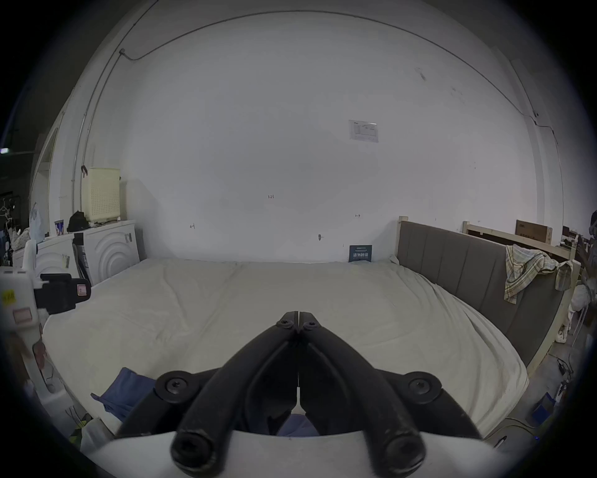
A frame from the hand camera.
[request] Give an estimate of the distance between the spot at (197, 292) and the spot at (235, 101). (in centimetres) Round it. Number only.
[reply] 134
[request] Give an estimate of the distance between the spot at (214, 199) and the spot at (244, 217). (in centimetres) Round it. Number only.
[reply] 28
[request] Give an estimate of the distance between the spot at (359, 233) and the spot at (180, 299). (in centimetres) Round it. Number only.
[reply] 117
[request] Please identify which of the spot at (235, 101) and the spot at (197, 292) is nearest the camera.
[reply] spot at (197, 292)
[request] Is the spot at (180, 299) or the spot at (218, 283) the nearer one?
[reply] spot at (180, 299)
